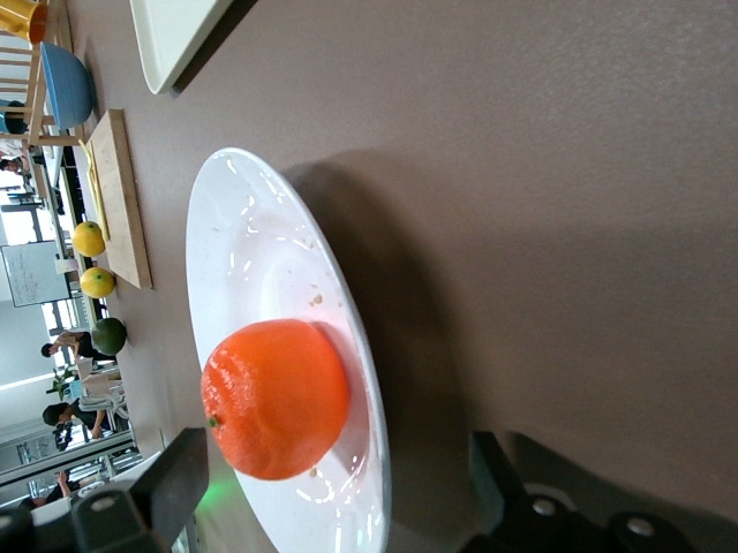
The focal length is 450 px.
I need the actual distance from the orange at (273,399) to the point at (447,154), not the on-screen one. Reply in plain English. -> Measured point to point, the orange at (273,399) and the point at (447,154) are 0.118 m apart.
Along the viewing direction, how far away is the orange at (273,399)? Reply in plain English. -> In this image, the depth of the orange at (273,399) is roughly 0.185 m.
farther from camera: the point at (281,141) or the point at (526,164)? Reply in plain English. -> Comparing the point at (526,164) and the point at (281,141), the more distant object is the point at (281,141).
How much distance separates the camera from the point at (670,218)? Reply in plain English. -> The picture puts the point at (670,218) at a depth of 0.100 m.
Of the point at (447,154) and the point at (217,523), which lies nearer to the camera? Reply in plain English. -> Measured from the camera, the closer of the point at (447,154) and the point at (217,523) is the point at (447,154).
